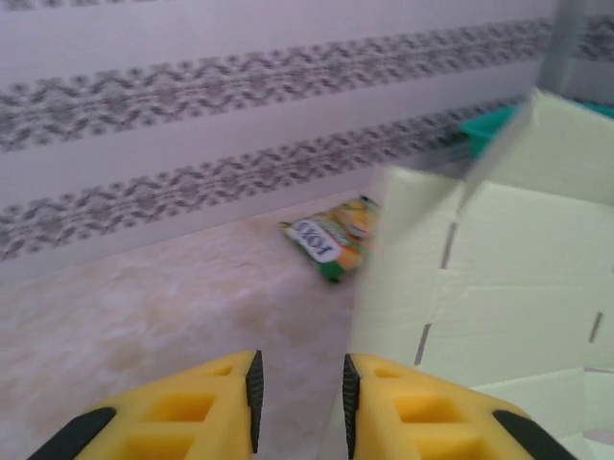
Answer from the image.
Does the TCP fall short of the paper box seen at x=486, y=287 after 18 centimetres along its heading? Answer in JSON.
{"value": false}
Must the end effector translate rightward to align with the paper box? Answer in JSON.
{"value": true}
